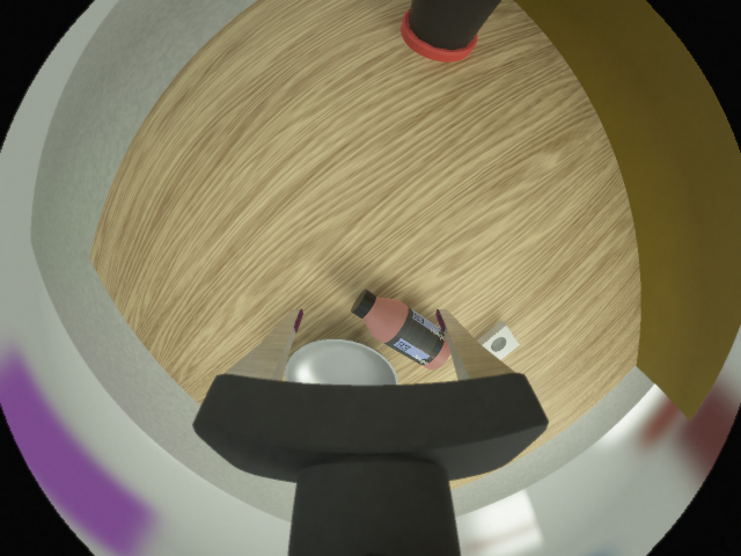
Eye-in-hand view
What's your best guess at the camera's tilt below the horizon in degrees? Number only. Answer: 71
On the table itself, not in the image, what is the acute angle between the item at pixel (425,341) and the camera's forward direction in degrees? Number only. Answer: 56
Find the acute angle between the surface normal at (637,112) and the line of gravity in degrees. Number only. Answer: 90
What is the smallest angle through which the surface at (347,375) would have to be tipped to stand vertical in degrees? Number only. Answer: 90
